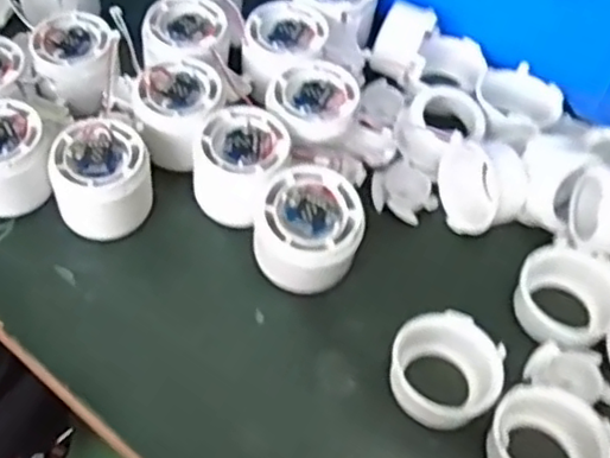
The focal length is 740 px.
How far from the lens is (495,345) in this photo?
40.0 cm

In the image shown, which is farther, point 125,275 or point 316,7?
point 316,7

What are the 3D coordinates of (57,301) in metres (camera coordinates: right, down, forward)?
(-0.143, 0.043, 0.417)

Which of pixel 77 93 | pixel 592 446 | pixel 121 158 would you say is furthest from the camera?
pixel 77 93

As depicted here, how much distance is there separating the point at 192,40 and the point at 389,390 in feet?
0.832

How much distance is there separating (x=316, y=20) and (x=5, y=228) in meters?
0.248

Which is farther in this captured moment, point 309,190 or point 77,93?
point 77,93

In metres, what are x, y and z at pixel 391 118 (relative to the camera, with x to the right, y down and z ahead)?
(0.057, -0.076, 0.517)

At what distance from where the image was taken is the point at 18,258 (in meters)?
0.434

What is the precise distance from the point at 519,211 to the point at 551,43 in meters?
0.121

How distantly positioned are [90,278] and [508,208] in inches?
9.83

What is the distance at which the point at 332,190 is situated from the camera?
0.418 m

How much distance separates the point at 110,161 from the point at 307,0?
193mm

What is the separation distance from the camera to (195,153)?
0.438 meters

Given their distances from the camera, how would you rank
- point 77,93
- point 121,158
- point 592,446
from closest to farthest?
point 592,446
point 121,158
point 77,93

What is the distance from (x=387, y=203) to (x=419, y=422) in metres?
0.139

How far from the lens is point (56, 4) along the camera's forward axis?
1.675 ft

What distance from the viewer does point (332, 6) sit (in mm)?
517

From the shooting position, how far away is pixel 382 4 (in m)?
0.522

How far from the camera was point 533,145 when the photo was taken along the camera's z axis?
1.509 ft

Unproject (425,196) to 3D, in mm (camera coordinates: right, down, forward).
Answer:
(73, -21, 475)

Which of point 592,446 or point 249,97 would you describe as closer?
point 592,446

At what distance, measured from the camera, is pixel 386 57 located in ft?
1.674
